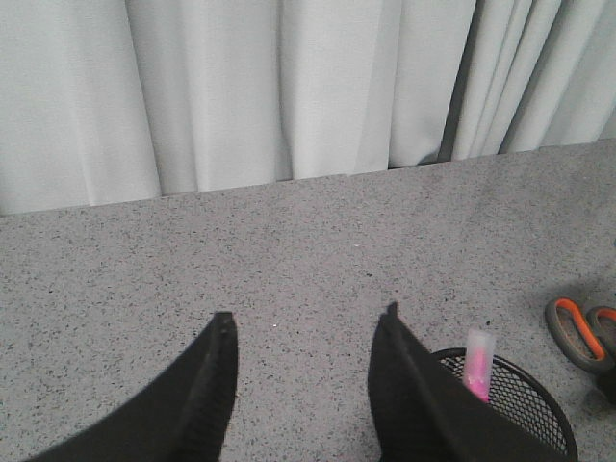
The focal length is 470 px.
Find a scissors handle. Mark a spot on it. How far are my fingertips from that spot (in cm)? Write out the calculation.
Where the fingertips would meet: at (306, 346), depth: about 11.6 cm
Scissors handle: at (600, 363), depth: about 39.3 cm
Ahead = object depth - fingertip depth = 39.3 - 11.6 = 27.7 cm
Right of the fingertips: about 24.0 cm
Down from the fingertips: about 9.1 cm
Total distance = sqrt(ahead^2 + right^2 + down^2) = sqrt(27.7^2 + 24.0^2 + 9.1^2) = 37.8 cm
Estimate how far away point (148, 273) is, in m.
0.42
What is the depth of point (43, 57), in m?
0.39
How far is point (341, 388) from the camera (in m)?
0.36
